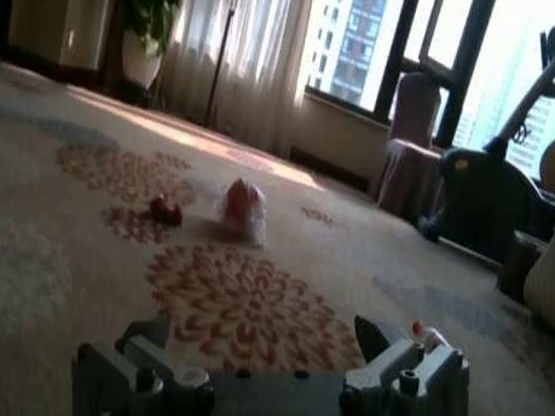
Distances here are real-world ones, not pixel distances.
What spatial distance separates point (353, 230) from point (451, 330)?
0.793m

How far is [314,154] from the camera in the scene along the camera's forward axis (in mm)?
3651

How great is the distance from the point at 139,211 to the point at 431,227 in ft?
6.889

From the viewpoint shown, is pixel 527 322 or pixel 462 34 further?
pixel 462 34

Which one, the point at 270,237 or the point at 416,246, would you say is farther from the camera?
the point at 416,246

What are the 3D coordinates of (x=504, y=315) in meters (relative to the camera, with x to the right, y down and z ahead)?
(1.001, 0.355, 1.838)

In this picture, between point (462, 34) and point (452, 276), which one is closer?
point (452, 276)

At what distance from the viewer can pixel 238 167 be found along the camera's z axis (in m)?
2.482

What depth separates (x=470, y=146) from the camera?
3687 mm

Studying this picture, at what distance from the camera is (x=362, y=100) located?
3737 millimetres

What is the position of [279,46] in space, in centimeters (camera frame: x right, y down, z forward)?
(1.2, -107.2, 346.3)

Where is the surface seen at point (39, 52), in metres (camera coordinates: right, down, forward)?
(-1.729, -0.845, 2.676)

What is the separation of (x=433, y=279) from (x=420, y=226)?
1024mm

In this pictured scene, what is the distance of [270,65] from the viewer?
3.496 meters

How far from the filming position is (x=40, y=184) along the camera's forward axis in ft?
3.725

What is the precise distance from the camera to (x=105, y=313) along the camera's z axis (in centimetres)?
75.3

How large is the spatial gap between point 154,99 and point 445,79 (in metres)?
2.612

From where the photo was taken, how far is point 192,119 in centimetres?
358.3

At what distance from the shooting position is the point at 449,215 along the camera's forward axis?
9.276 feet

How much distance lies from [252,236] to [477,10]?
3.099 metres

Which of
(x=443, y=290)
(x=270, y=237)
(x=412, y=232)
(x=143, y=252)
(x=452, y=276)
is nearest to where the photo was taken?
(x=143, y=252)

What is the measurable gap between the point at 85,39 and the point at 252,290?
101.69 inches

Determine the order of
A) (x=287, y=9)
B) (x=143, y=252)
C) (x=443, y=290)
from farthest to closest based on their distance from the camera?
(x=287, y=9)
(x=443, y=290)
(x=143, y=252)
